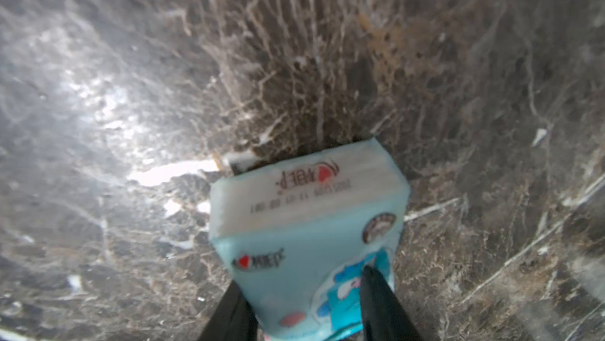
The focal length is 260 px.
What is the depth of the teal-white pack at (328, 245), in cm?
7.3
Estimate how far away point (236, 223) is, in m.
0.07
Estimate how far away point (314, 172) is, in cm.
8.0
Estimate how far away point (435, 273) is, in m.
0.15
